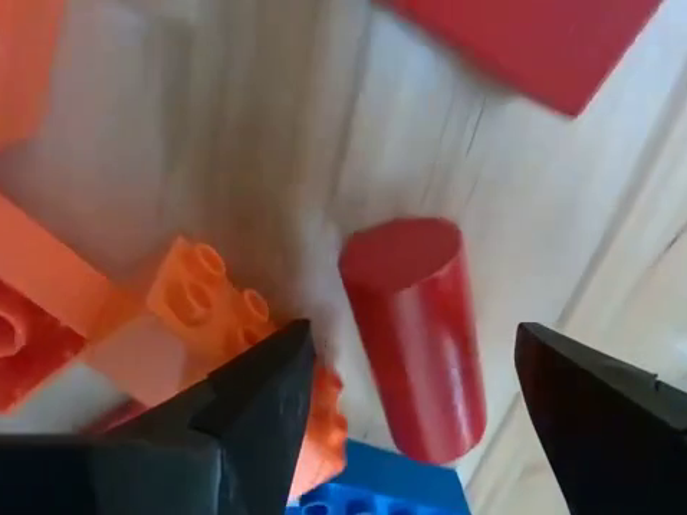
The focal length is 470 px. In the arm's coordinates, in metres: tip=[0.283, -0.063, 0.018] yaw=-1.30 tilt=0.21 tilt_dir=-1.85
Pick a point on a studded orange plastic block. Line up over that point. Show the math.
Studded orange plastic block: at (180, 322)
Where the gripper would land: (423, 342)
Error right in the picture: about -0.050 m
Error up in the picture: about 0.016 m
Picture right, in the arm's axes = (cos(yaw), sin(yaw)) = (cos(-1.30), sin(-1.30)) = (0.267, -0.964)
Picture up, in the arm's axes = (-sin(yaw), cos(yaw)) = (0.964, 0.267)
Move = error right * picture right + error up * picture up = -0.050 * (0.267, -0.964) + 0.016 * (0.964, 0.267) = (0.002, 0.052) m
Goal = tip + move = (0.283, -0.063) + (0.002, 0.052) = (0.285, -0.011) m
Length of the move = sqrt(0.002^2 + 0.052^2) = 0.052 m
Lined up already (within 0.02 m)? 0.052 >= 0.02, so no
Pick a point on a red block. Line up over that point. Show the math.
Red block: at (548, 43)
Where the gripper would land: (423, 342)
Error right in the picture: about 0.021 m
Error up in the picture: about 0.064 m
Picture right, in the arm's axes = (cos(yaw), sin(yaw)) = (cos(-1.30), sin(-1.30)) = (0.267, -0.964)
Picture up, in the arm's axes = (-sin(yaw), cos(yaw)) = (0.964, 0.267)
Move = error right * picture right + error up * picture up = 0.021 * (0.267, -0.964) + 0.064 * (0.964, 0.267) = (0.067, -0.003) m
Goal = tip + move = (0.283, -0.063) + (0.067, -0.003) = (0.350, -0.066) m
Length of the move = sqrt(0.067^2 + (-0.003)^2) = 0.067 m
Lined up already (within 0.02 m)? 0.067 >= 0.02, so no
